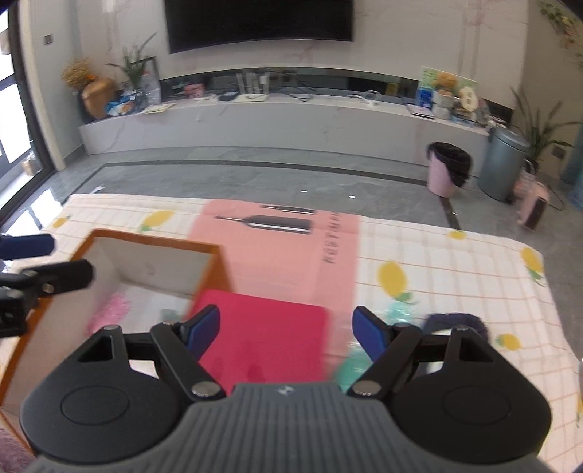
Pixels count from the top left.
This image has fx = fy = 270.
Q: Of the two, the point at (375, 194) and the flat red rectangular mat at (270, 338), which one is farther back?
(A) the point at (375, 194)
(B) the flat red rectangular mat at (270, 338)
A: A
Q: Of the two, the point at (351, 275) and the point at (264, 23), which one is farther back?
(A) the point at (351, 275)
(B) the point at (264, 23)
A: B
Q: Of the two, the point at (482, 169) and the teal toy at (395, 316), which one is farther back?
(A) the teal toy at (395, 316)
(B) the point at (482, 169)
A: B
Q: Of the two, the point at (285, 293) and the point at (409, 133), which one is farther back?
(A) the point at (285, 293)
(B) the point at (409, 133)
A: B
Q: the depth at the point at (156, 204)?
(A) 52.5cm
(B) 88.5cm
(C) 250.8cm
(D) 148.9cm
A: A
